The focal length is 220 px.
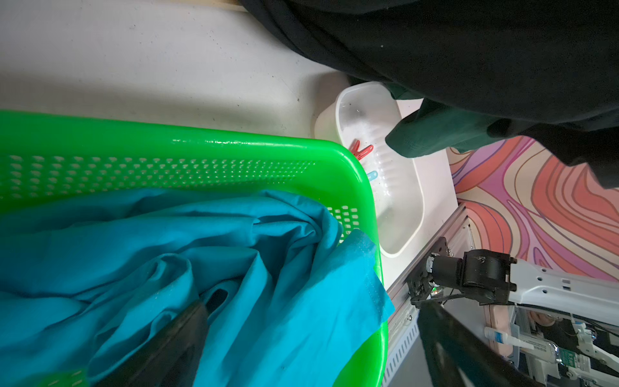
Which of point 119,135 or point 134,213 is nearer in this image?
point 119,135

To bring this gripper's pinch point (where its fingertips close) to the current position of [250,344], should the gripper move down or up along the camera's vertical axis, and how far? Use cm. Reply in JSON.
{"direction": "down", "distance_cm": 5.6}

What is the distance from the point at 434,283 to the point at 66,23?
0.658 m

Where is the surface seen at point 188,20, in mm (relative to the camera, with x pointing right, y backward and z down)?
(-136, -241, -178)

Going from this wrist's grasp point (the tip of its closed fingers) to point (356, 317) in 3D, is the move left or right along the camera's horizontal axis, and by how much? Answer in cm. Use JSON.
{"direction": "right", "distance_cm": 4.7}

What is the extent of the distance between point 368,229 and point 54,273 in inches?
9.70

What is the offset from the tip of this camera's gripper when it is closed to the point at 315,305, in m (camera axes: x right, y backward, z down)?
(0.004, -0.080, 0.037)

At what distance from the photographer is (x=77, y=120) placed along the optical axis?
0.109 metres

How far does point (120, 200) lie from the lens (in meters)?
0.166

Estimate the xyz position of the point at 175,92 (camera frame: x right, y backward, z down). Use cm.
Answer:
(-14.2, -22.7, -9.7)

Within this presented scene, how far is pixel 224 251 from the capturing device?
0.171 m

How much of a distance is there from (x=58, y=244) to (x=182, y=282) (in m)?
0.070

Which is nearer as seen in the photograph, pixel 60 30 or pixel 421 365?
pixel 60 30

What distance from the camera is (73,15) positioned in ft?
0.607

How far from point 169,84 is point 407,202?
400mm

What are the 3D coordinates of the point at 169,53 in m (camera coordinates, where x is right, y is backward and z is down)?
(-0.149, -0.227, -0.134)

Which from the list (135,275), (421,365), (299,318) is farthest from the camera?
(421,365)

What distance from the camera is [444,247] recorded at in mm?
559

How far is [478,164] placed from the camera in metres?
0.637

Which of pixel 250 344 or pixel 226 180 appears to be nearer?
pixel 250 344

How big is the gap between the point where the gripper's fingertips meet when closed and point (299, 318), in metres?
0.084

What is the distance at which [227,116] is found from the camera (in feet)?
0.848

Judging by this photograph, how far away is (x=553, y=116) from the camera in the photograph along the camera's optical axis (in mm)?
174

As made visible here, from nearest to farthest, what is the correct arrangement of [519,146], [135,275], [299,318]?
[135,275]
[299,318]
[519,146]

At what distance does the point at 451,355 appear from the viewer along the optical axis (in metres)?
0.074

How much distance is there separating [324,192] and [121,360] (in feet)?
0.709

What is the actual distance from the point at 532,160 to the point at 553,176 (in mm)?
55
